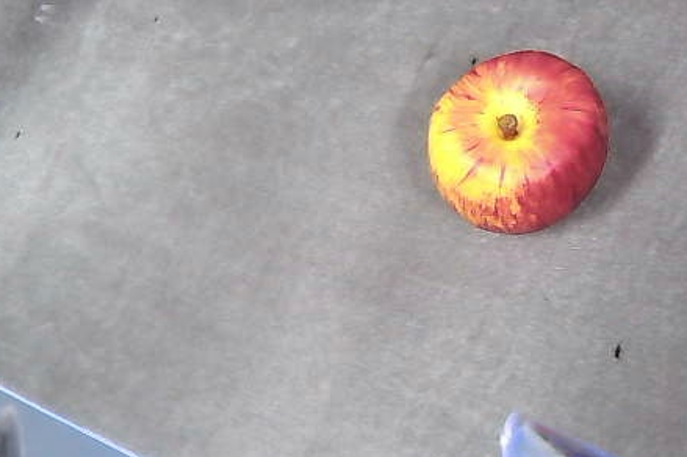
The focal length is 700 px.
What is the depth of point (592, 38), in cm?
34.5
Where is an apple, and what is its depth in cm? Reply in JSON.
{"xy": [518, 141], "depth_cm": 27.8}
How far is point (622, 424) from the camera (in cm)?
28.6
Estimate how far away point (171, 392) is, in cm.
37.1
